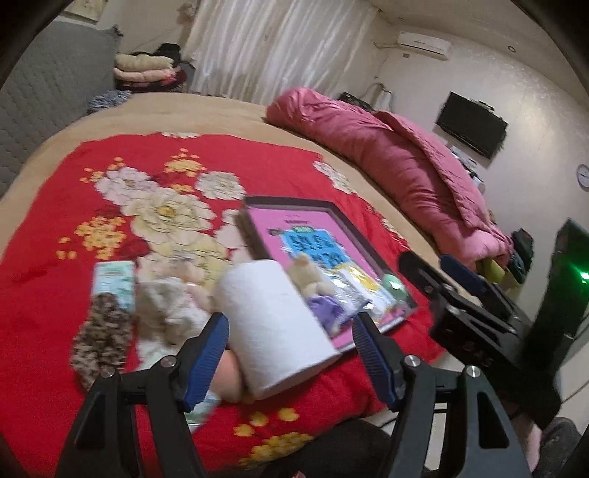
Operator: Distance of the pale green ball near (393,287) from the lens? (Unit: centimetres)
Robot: approx. 35 cm
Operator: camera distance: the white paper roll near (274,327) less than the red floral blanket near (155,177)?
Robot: yes
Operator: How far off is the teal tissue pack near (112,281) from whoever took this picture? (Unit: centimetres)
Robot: approx. 19 cm
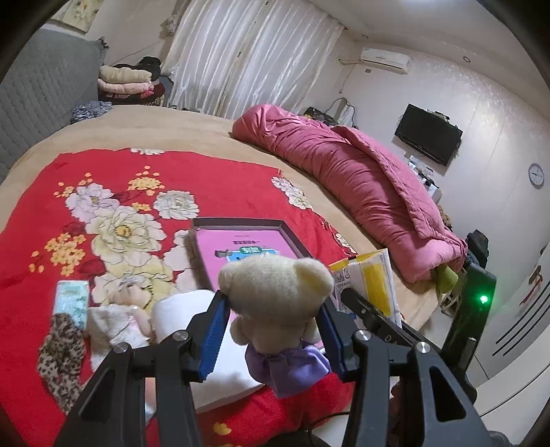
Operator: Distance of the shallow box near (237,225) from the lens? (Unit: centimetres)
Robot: approx. 44 cm
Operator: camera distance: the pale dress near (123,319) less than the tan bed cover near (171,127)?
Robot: yes
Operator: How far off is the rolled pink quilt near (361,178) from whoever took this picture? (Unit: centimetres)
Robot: approx. 76 cm
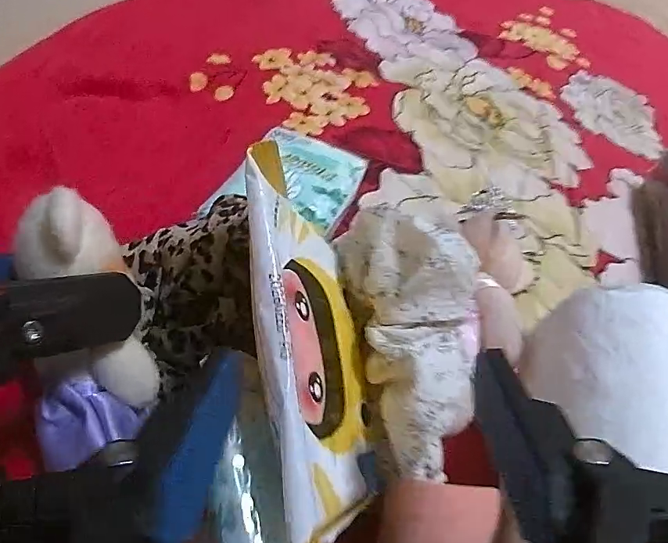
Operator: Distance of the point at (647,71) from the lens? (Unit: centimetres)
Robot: approx. 43 cm
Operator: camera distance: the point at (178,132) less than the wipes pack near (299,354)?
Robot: no
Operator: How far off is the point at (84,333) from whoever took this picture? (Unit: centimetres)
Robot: approx. 11 cm
